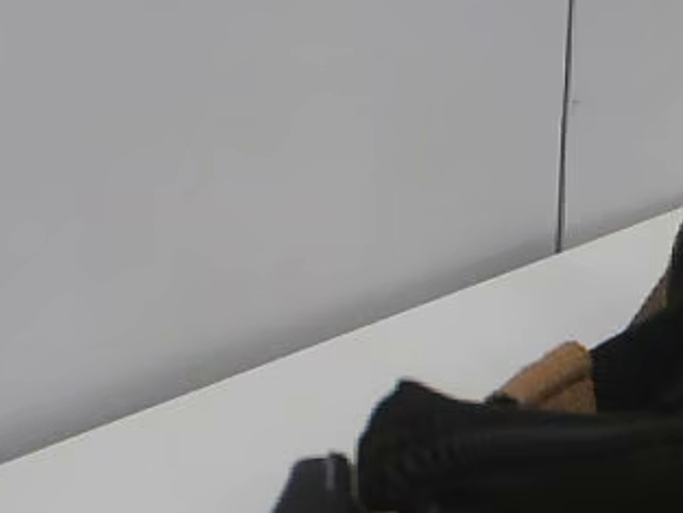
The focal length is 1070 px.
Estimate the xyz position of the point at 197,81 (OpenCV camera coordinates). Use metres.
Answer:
(-0.064, -0.078, 0.481)

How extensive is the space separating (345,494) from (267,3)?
0.40 metres

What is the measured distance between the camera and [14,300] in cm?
48.6

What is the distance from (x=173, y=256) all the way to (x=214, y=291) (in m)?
0.03

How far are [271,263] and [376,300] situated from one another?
0.07 metres

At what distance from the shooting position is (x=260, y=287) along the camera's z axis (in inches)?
21.65

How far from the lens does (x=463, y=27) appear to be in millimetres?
536

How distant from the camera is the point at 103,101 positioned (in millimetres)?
464

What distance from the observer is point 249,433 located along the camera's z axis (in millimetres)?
507

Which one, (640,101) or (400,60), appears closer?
(400,60)

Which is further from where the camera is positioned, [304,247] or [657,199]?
[657,199]

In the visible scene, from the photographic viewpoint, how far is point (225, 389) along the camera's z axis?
0.54 meters

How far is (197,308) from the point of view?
1.761 feet

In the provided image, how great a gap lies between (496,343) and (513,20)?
166 mm

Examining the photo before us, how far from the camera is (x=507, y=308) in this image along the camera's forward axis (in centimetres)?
58.0

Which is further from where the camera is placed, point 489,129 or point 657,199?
point 657,199

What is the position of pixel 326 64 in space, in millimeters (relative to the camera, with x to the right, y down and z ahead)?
(-7, -91, 508)

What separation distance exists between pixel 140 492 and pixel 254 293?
12.0 cm

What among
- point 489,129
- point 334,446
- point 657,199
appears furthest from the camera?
point 657,199

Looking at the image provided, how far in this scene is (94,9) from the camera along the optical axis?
1.459 feet

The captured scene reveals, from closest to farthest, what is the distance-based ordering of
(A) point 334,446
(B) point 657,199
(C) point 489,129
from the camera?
(A) point 334,446
(C) point 489,129
(B) point 657,199

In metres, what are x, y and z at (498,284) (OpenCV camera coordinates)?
(0.088, 0.016, 0.600)

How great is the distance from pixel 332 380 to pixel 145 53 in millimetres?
185
